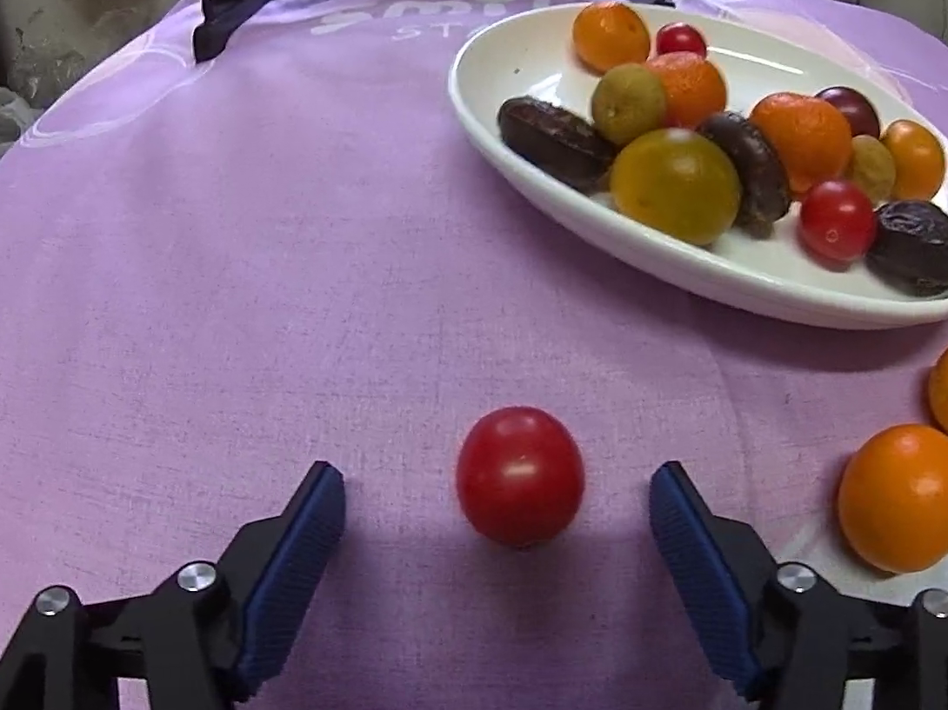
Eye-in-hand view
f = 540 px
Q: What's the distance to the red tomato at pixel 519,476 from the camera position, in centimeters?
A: Maybe 10.5 cm.
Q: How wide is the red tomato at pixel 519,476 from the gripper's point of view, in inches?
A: I'd estimate 1.1 in.
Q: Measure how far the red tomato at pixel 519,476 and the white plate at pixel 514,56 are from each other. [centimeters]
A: About 21.5 cm.
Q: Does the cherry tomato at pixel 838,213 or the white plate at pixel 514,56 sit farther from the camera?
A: The white plate is further.
